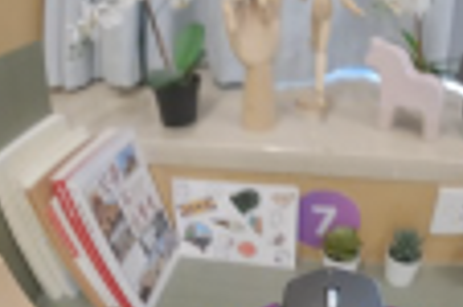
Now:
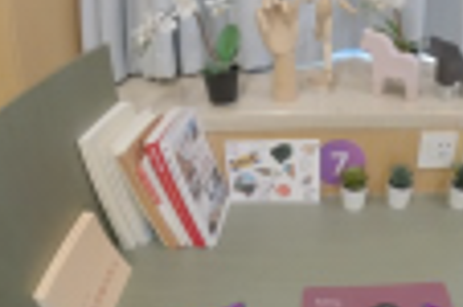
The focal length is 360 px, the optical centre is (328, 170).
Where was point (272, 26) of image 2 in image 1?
[243, 25]
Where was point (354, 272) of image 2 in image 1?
out of view
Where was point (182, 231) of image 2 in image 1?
[107, 292]
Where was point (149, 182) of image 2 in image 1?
[62, 227]
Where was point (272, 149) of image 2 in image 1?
[233, 195]
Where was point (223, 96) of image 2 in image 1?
[178, 116]
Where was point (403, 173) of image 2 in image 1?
[410, 242]
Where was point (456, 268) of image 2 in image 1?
out of view
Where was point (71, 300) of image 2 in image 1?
out of view
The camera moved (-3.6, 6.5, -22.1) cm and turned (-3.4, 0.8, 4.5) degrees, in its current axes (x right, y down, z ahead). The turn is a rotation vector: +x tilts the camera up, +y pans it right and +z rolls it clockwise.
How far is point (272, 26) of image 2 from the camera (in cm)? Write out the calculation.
Same point in image 1: (243, 25)
Lens distortion: too large to triangulate
Estimated depth ≈ 70.5 cm
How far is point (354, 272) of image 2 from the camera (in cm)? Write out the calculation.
Same point in image 1: out of view, so can't triangulate
Estimated depth ≈ 65.6 cm
